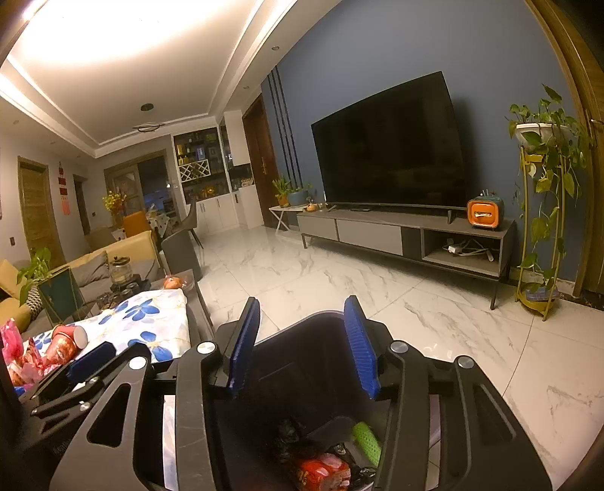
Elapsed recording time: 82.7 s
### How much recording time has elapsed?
The elapsed recording time is 82.7 seconds.

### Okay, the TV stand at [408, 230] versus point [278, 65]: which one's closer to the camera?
The TV stand at [408, 230]

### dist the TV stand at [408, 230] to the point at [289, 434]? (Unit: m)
Roughly 1.23 m

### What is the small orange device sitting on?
It is sitting on the right end of the long low unit beneath the television.

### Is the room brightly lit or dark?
Brightly lit

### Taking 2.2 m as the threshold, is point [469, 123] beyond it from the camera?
No

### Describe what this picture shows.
A gripper with two blue-tipped jaws is held over a dark bin in a living room with a marble-look floor, a large television on a blue wall, potted plants and a table with a floral cloth.

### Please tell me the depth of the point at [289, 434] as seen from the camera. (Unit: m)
Roughly 0.31 m

